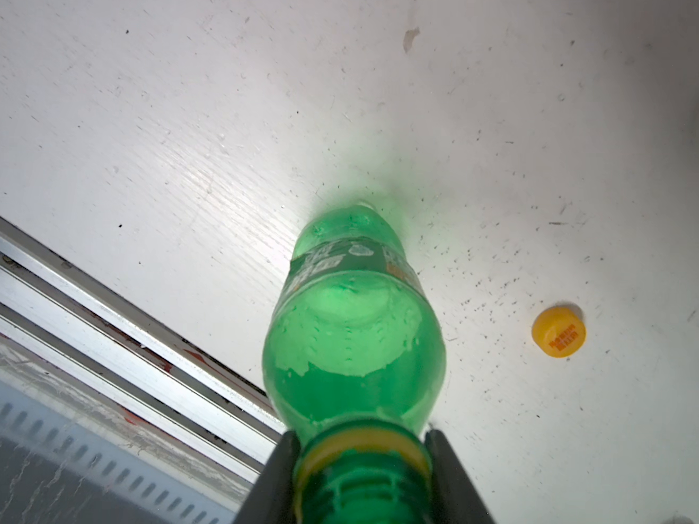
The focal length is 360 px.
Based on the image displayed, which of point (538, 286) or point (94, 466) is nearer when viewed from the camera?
point (538, 286)

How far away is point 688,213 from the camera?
0.21m

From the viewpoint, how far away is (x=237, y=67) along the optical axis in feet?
0.59

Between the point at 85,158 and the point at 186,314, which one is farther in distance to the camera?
the point at 186,314

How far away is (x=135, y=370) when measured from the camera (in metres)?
0.25

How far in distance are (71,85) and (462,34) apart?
7.93 inches

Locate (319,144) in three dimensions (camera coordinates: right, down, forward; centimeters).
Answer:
(-1.6, -6.1, 19.4)

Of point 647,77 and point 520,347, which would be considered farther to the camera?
point 520,347

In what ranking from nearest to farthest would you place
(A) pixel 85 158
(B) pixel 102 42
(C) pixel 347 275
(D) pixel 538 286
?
(C) pixel 347 275, (B) pixel 102 42, (A) pixel 85 158, (D) pixel 538 286

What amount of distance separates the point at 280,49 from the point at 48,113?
0.13 m

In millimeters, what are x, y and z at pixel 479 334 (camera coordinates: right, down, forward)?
(87, 44, 237)

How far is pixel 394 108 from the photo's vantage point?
0.19m

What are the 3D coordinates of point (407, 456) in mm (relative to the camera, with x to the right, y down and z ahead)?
(12, 37, 75)

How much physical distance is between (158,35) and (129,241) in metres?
0.11

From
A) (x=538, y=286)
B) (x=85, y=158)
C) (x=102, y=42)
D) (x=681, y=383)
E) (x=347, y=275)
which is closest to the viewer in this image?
(x=347, y=275)

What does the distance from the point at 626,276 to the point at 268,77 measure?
24.4 cm

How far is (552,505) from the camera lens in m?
0.29

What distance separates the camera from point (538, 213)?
0.684 ft

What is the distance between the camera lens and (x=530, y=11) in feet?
0.56

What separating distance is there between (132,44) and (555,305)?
0.919ft

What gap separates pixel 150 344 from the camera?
23.9 cm

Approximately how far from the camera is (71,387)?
0.813 ft

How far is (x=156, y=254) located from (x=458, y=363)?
0.670 feet
